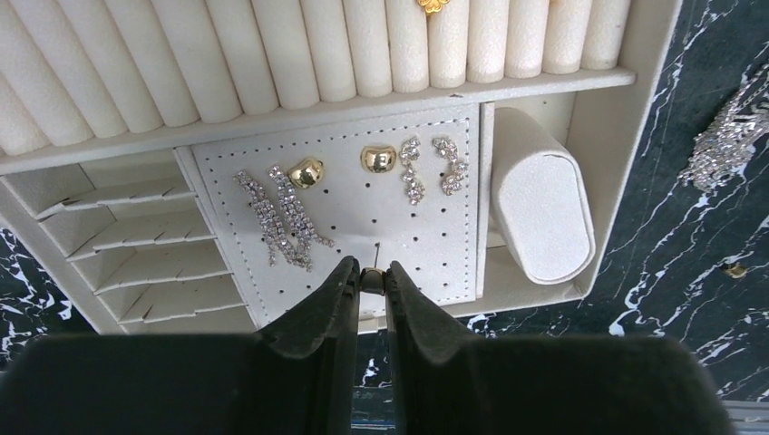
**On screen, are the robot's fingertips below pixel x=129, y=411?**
No.

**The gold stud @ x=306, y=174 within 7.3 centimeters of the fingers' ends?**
Yes.

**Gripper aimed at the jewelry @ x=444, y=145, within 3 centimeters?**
No.

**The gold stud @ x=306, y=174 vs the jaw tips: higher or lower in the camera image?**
Higher.

